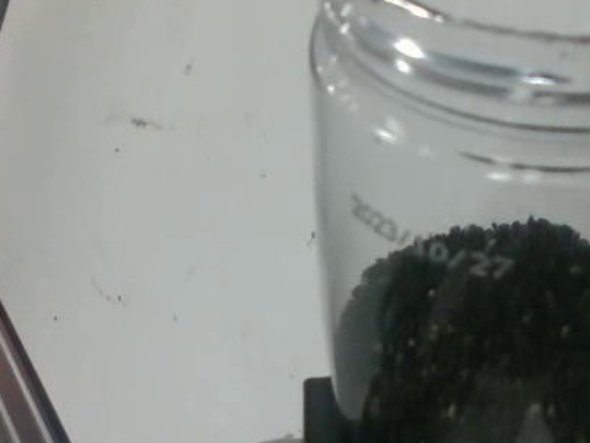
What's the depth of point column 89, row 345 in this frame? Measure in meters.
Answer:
roughly 0.605 meters
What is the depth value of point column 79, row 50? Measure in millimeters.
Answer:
roughly 666 millimeters
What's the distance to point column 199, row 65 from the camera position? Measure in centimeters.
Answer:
roughly 53.5 centimeters
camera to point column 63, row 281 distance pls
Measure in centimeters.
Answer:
roughly 64.7 centimeters
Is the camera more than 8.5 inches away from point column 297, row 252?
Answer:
yes
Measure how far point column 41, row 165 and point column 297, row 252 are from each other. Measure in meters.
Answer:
roughly 0.327 meters
